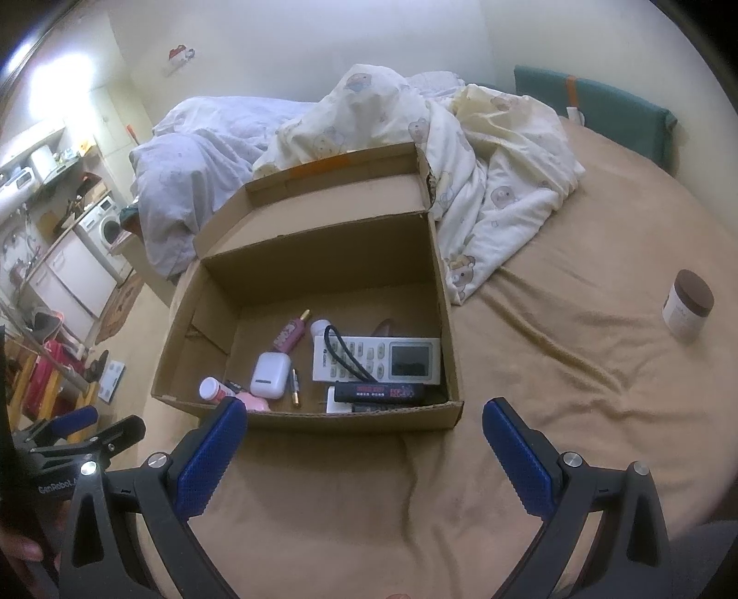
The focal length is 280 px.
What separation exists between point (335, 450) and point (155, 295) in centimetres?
195.1

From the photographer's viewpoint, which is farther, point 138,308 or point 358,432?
point 138,308

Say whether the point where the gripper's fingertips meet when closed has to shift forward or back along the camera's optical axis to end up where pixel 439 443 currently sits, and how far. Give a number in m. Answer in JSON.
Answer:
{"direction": "forward", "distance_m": 0.096}

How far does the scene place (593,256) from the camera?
0.966 feet

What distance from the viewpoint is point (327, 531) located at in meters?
0.194

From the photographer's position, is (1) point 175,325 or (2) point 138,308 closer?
(1) point 175,325

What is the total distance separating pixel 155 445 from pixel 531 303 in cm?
51.7

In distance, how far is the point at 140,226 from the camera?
1.442ft

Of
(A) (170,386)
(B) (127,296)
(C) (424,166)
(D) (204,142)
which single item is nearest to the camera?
(A) (170,386)

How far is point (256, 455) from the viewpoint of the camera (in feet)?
0.833

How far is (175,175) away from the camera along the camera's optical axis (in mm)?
443

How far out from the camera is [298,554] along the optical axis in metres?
0.182

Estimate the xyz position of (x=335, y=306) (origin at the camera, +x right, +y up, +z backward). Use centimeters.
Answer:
(-3.9, 1.6, -34.7)

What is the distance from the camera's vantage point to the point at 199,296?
0.303m

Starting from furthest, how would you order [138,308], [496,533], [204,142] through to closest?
1. [138,308]
2. [204,142]
3. [496,533]

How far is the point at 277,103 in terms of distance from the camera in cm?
97.6

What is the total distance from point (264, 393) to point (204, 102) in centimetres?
122.5

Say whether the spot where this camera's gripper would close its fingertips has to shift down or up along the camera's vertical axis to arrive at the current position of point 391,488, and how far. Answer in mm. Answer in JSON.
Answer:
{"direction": "down", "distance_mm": 107}

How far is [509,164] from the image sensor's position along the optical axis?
0.368 m

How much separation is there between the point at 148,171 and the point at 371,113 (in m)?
0.483

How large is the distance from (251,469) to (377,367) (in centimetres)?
17.0

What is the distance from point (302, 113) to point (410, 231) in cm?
106.8

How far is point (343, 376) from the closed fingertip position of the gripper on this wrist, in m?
0.135

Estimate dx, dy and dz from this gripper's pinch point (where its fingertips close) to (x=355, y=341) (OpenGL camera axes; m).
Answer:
(-0.012, 0.015, -0.138)

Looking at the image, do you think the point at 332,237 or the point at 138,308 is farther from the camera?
the point at 138,308

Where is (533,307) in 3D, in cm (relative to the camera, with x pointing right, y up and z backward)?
(18.7, 1.3, -27.9)

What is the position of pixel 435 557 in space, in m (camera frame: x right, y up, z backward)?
(0.053, -0.187, -0.159)
